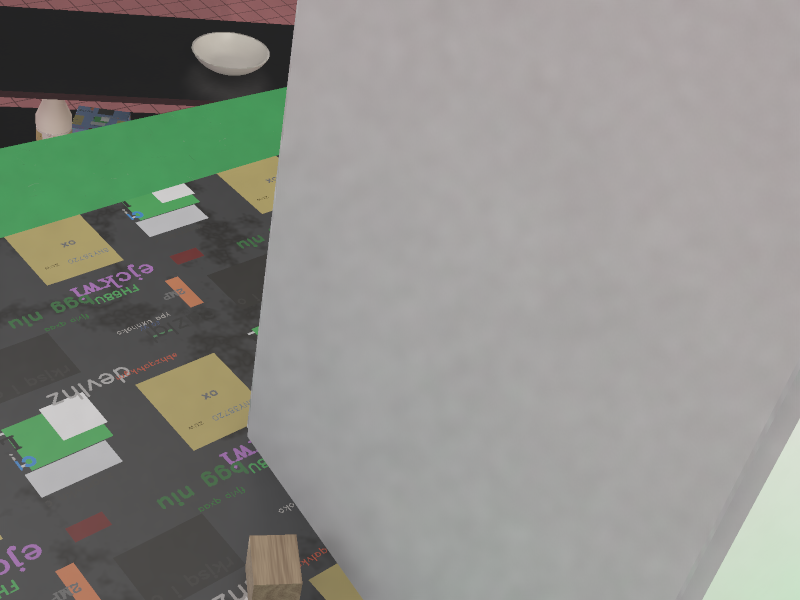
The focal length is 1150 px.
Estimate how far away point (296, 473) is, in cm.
64.6
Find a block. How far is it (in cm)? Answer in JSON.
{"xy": [273, 568], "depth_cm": 58.8}
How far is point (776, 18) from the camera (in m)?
0.312
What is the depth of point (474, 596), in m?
0.518
